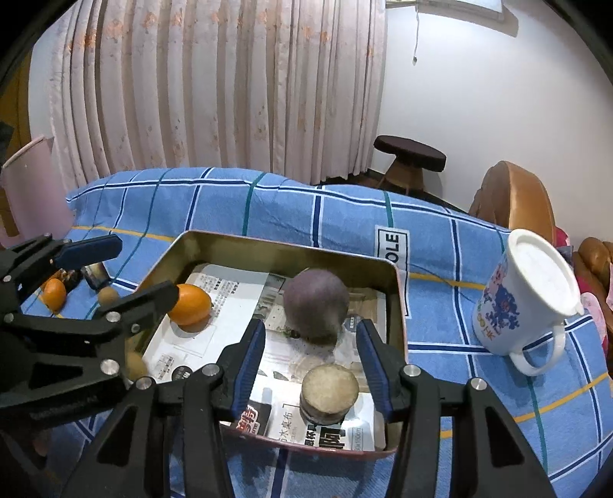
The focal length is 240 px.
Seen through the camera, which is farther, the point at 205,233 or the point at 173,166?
the point at 173,166

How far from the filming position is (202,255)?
0.223 meters

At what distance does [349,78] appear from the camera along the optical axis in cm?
138.3

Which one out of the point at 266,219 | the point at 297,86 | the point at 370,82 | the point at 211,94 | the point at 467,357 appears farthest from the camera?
the point at 370,82

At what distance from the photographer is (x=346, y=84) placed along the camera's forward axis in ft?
4.644

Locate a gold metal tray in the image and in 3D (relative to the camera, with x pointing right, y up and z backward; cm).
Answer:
[268,249], at (-3.5, 1.3, -20.2)

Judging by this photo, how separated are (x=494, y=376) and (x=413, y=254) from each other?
0.150 meters

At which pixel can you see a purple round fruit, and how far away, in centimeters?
(316, 303), 15.5 centimeters

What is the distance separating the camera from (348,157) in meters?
1.917

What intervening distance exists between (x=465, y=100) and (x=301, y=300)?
7.556 feet

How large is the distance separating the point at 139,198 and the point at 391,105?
7.610 ft

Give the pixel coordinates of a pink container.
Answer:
(27, 184)

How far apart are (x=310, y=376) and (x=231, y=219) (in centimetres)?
18.5

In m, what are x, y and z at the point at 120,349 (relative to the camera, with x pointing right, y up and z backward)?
(-0.073, -0.033, -0.064)

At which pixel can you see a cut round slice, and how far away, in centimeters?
(330,391), 11.9 centimeters

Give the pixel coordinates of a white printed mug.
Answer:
[525,299]

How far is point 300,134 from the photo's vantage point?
1405 millimetres

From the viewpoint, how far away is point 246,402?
0.240ft

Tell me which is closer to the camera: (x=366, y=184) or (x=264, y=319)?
(x=264, y=319)

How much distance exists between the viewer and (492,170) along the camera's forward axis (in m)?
1.095

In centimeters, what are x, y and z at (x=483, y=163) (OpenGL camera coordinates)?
(155.8, 89.8, -153.6)

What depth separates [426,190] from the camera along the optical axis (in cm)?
203.8
